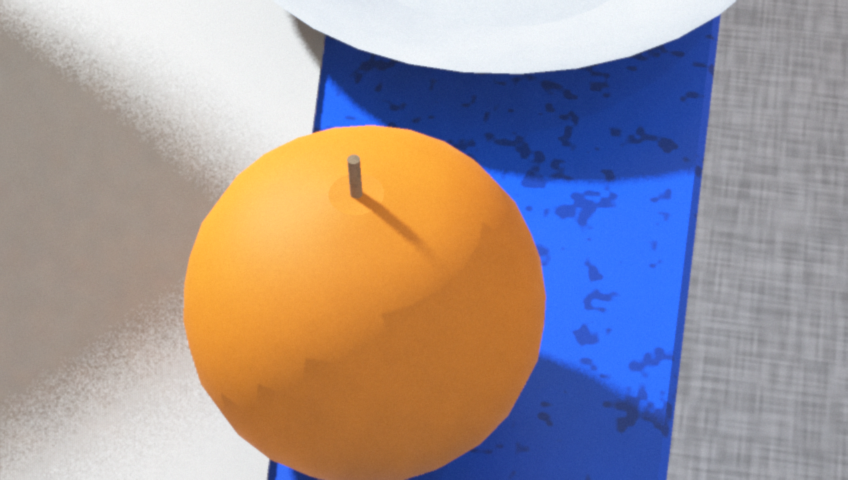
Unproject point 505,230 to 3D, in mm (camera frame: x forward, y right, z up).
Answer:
(352, 17, 2)

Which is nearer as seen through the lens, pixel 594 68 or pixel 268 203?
pixel 268 203

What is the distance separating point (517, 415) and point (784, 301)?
1.128 meters

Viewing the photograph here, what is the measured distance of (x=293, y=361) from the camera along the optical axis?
336 millimetres

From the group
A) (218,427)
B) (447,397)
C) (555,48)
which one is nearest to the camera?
(447,397)

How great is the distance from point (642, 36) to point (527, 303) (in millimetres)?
118

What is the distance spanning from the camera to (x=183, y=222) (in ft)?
1.421

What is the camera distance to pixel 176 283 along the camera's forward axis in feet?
1.380

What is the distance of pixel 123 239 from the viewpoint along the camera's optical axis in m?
0.430

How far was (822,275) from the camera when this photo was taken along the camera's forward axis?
1505 mm

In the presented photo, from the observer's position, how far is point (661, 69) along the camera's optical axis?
0.467 meters

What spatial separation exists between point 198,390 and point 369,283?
0.271ft

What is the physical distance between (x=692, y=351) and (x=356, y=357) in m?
1.149

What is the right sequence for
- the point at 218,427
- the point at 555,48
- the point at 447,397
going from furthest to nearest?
the point at 555,48
the point at 218,427
the point at 447,397

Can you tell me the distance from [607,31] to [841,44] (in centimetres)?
129.0

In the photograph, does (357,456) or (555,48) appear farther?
(555,48)

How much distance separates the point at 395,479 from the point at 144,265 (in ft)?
0.331

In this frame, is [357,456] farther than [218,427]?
No

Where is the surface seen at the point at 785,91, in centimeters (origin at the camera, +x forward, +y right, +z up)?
(164.8, 34.4, 14.1)

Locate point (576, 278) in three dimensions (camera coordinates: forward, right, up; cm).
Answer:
(42.2, 3.7, -0.9)

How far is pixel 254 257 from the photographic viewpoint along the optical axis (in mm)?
341

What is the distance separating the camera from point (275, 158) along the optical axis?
35.8 centimetres

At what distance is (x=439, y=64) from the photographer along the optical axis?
0.436m
